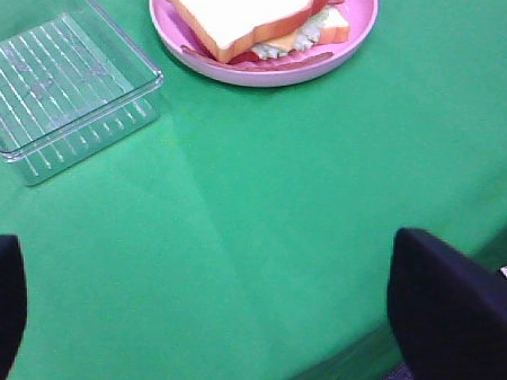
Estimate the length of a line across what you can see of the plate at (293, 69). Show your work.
Actual span ≈ 20.6 cm
Edge pixels: (150, 8), (377, 8)
Span in the image = 377 - 150 = 227 px
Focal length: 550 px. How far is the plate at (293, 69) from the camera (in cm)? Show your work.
Distance = focal length · actual span / span in the image = 550 · 20.6 / 227 = 49.9 cm
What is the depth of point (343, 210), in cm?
40.5
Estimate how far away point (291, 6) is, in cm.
47.8
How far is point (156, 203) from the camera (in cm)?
41.3
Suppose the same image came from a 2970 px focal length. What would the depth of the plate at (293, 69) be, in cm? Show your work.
Distance = focal length · actual span / span in the image = 2970 · 20.6 / 227 = 269.5 cm
